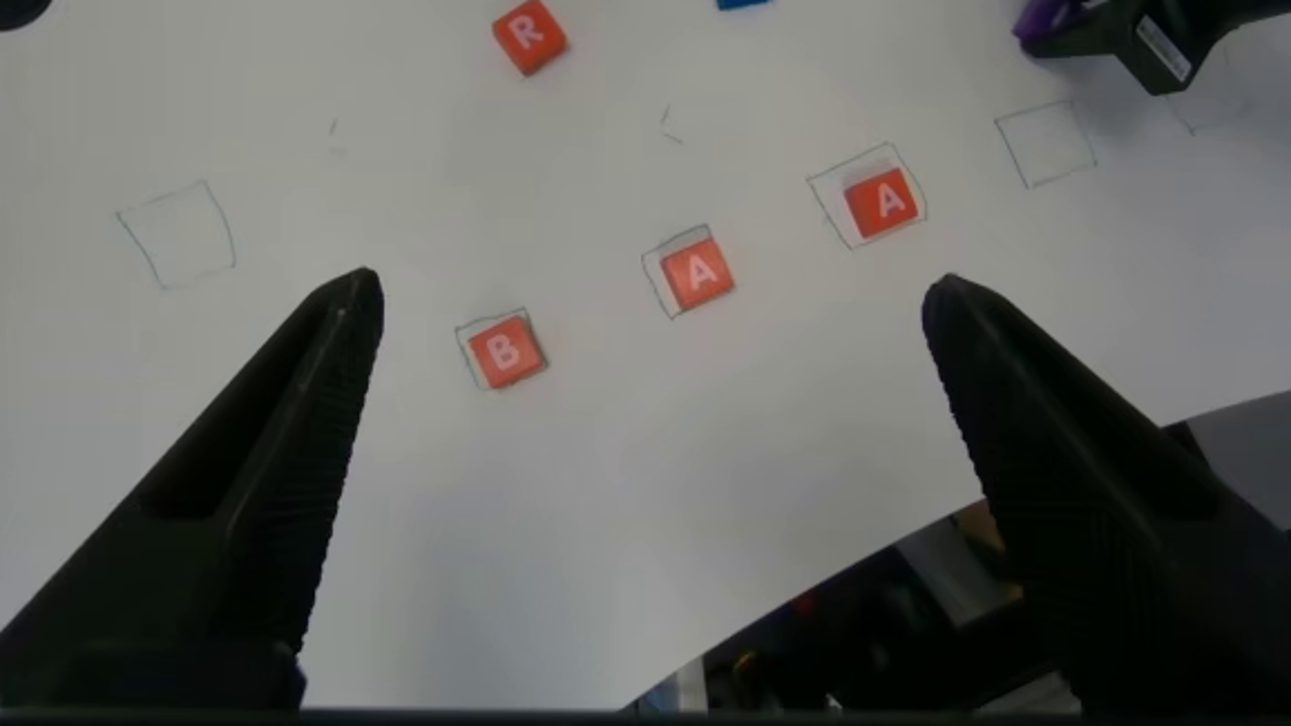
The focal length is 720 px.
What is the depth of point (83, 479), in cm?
37.2
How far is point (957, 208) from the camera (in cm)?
42.1
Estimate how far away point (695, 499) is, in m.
0.395
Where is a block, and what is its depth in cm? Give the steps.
Pixel: (528, 32)
Endpoints: (512, 10), (548, 61)
Size in the image = sqrt((548 - 512)**2 + (61 - 10)**2) = 62 px
True size ~ 3.4 cm
Depth = focal length * true size / size in the image = 720 * 3.4 / 62 = 39.5 cm
